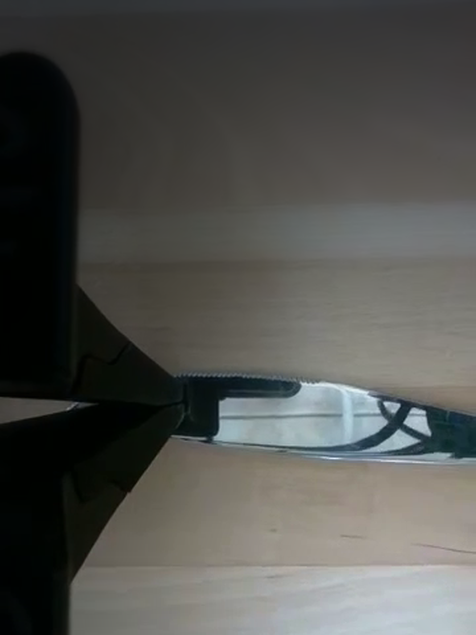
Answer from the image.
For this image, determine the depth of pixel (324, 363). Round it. 10 centimeters
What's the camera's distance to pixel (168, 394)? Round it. 9 centimeters
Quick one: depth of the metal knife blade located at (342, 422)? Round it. 9 centimeters
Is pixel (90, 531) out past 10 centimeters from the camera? no
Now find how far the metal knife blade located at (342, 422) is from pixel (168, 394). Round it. 4 centimeters
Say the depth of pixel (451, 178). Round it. 9 centimeters
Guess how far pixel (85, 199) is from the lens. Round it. 10 centimeters
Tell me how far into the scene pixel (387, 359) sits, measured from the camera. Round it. 10 centimeters
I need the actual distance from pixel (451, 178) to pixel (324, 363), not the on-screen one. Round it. 5 centimeters
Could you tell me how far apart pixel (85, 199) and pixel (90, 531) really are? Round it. 7 centimeters
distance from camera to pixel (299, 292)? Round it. 10 centimeters
